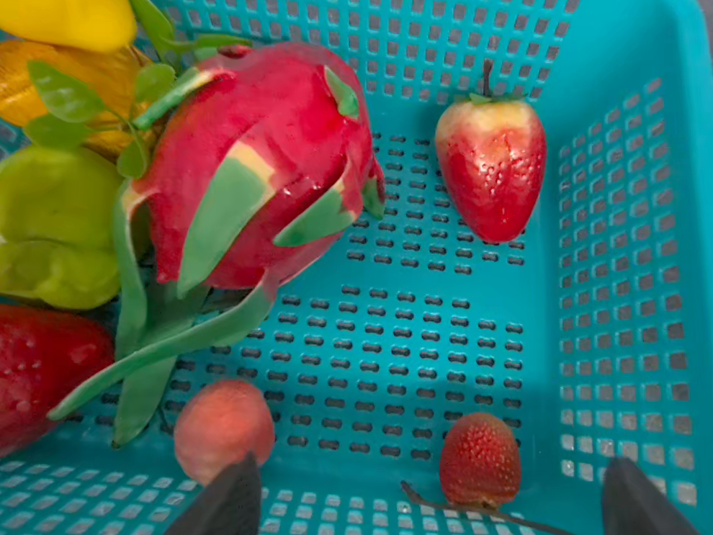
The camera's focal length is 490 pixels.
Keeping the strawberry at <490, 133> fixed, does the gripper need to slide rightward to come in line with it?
yes

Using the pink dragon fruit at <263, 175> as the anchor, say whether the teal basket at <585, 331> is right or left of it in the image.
right

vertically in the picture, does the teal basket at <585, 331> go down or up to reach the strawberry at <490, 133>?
up

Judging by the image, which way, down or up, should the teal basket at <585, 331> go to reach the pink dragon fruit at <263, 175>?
up

